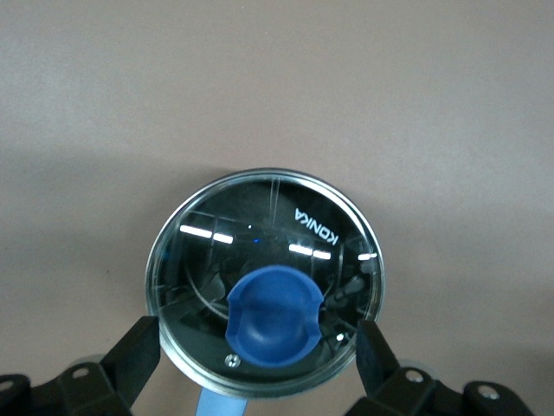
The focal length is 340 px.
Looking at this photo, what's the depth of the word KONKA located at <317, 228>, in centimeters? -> Approximately 23.2 centimeters.
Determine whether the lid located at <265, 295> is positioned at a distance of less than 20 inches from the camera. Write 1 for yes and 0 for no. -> 1
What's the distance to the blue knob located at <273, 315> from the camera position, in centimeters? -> Approximately 18.4 centimeters.
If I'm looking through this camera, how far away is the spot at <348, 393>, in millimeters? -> Approximately 339 millimeters.
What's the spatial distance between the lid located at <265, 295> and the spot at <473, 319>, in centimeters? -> Approximately 27.0 centimeters.
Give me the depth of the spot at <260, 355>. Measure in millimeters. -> Approximately 181 millimeters.
